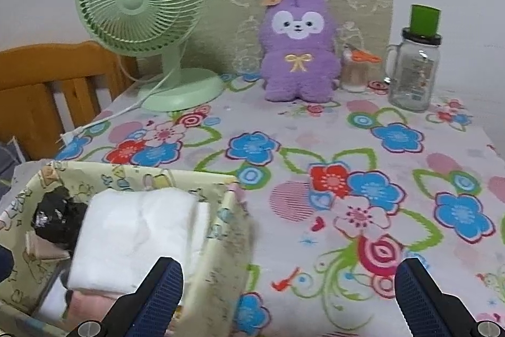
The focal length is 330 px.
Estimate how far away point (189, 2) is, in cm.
41.6
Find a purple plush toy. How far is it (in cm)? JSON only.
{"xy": [300, 65], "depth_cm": 53.0}
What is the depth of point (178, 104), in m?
0.542
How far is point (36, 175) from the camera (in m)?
0.235
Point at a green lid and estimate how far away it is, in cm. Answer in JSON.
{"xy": [424, 16], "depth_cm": 45.8}
